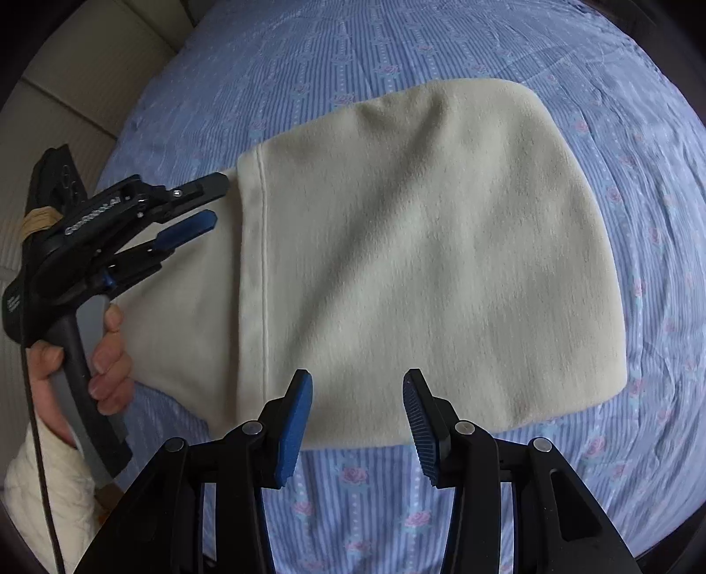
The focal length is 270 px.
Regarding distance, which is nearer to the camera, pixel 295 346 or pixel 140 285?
pixel 295 346

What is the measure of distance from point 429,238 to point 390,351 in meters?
0.08

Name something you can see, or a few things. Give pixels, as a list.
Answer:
- bedsheet [441, 39]

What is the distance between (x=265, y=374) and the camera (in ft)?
0.59

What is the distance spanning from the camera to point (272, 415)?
8.0 cm

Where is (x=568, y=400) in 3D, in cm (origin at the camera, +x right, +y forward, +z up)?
(14.5, 13.2, -6.7)

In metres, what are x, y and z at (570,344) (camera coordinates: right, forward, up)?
(0.145, 0.137, -0.029)

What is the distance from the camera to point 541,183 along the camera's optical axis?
15.5 centimetres

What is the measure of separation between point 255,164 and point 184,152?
15.8cm

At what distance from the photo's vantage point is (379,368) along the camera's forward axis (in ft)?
0.54

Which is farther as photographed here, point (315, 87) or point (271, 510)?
point (315, 87)

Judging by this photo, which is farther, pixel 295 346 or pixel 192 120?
pixel 192 120

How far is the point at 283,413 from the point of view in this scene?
0.262ft

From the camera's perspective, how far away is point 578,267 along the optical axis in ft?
0.46

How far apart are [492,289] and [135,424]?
0.41 metres

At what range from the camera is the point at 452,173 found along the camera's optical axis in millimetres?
171

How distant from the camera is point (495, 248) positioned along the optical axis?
15.8cm

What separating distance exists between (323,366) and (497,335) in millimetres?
112
